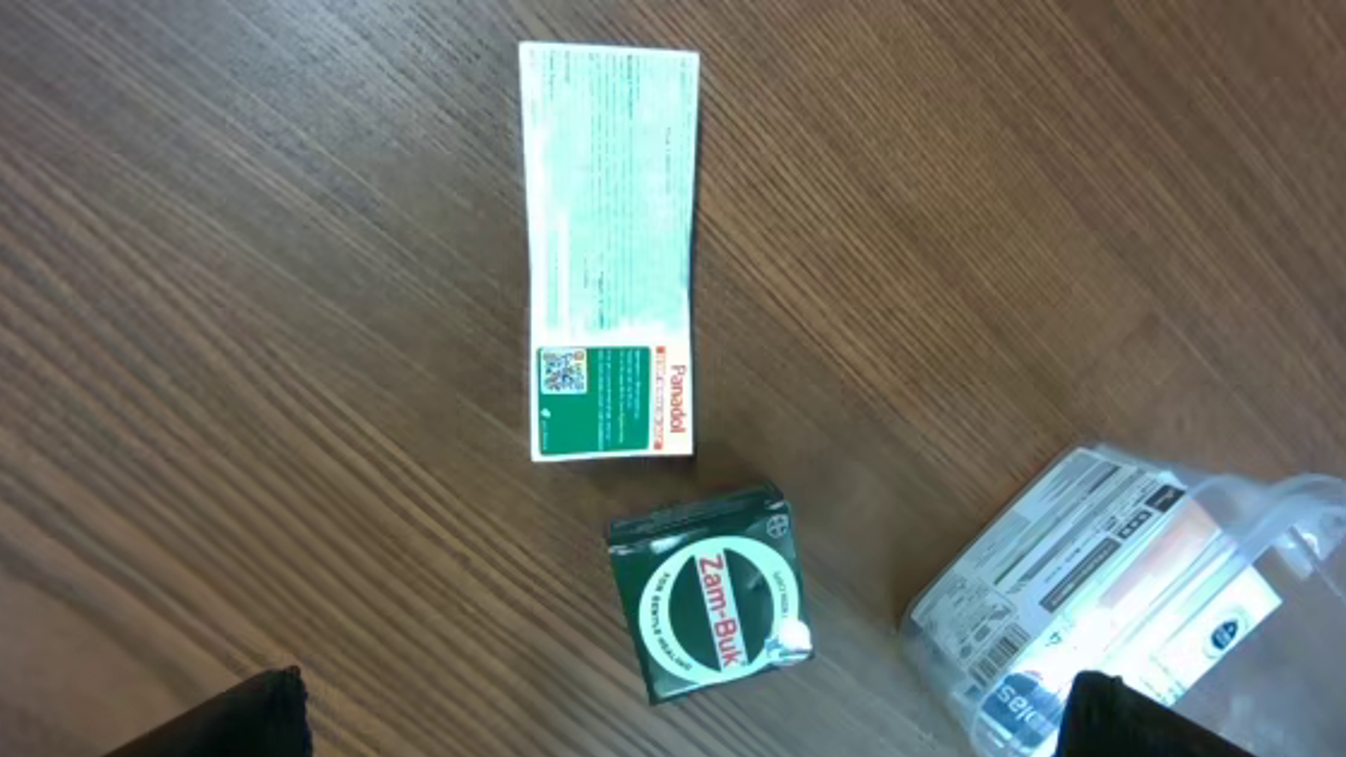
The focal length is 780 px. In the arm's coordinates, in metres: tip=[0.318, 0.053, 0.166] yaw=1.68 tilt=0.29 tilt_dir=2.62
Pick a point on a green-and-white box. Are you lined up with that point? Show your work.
Green-and-white box: pixel (609, 97)
Going straight down, the gripper lands at: (604, 434)
Error right in the image ~ 0.003 m
Error up in the image ~ 0.097 m
Image right, in the arm's axes = (cos(yaw), sin(yaw)) = (cos(1.68), sin(1.68)) = (-0.109, 0.994)
Image up, in the arm's axes = (-sin(yaw), cos(yaw)) = (-0.994, -0.109)
Move = error right * image right + error up * image up = 0.003 * (-0.109, 0.994) + 0.097 * (-0.994, -0.109) = (-0.097, -0.008) m
New position = tip + move = (0.318, 0.053) + (-0.097, -0.008) = (0.221, 0.045) m
Length of the move = sqrt((-0.097)**2 + (-0.008)**2) = 0.097 m
Lined up (within 0.02 m)? 0.097 >= 0.02, so no
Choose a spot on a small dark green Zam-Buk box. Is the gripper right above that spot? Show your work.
Small dark green Zam-Buk box: pixel (705, 563)
Going straight down, the gripper lands at: (604, 434)
Error right in the image ~ 0.032 m
Error up in the image ~ -0.045 m
Image right, in the arm's axes = (cos(yaw), sin(yaw)) = (cos(1.68), sin(1.68)) = (-0.109, 0.994)
Image up, in the arm's axes = (-sin(yaw), cos(yaw)) = (-0.994, -0.109)
Move = error right * image right + error up * image up = 0.032 * (-0.109, 0.994) + (-0.045) * (-0.994, -0.109) = (0.041, 0.037) m
New position = tip + move = (0.318, 0.053) + (0.041, 0.037) = (0.359, 0.090) m
Length of the move = sqrt(0.041**2 + 0.037**2) = 0.055 m
Lined up (within 0.02 m)? 0.055 >= 0.02, so no
